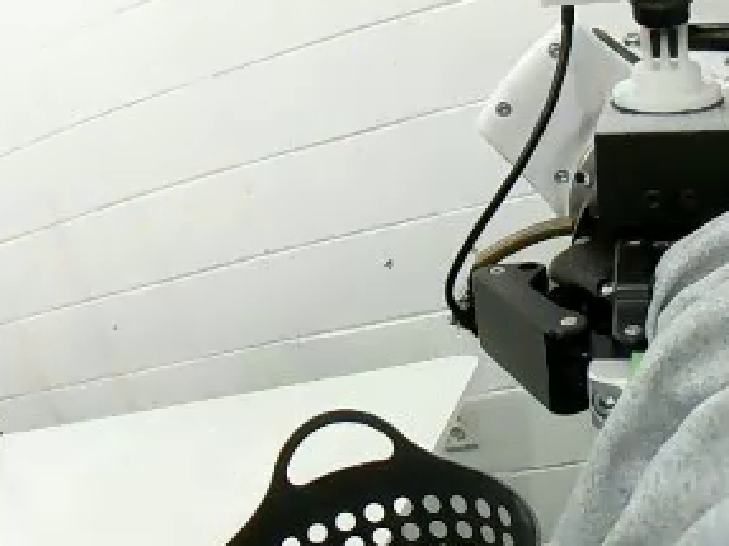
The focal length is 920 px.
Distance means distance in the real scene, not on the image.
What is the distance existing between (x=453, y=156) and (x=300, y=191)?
30.3 centimetres

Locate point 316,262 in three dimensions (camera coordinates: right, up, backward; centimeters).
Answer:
(-9.4, 2.1, -177.7)

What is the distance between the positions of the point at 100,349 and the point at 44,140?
0.469 meters

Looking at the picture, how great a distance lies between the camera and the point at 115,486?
1.284 meters

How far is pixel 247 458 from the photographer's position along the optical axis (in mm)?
1240

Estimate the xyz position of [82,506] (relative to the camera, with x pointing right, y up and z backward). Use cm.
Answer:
(-41.4, -32.4, -125.6)

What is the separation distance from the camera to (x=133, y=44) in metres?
1.769

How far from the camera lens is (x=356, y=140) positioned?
169.4 cm

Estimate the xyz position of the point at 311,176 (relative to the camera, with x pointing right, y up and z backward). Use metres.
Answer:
(-0.103, 0.183, -1.737)

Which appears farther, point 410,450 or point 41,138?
point 41,138

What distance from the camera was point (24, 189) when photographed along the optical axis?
1.931 m

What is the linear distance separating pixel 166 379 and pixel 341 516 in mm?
1368

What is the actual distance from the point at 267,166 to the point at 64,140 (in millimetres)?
472

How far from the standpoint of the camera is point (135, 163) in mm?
1836

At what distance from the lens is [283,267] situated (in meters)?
1.799

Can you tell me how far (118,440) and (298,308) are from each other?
49.1 cm

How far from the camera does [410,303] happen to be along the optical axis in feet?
5.705

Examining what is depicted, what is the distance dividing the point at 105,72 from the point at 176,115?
18.7 centimetres

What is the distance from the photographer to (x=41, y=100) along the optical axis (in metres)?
1.863
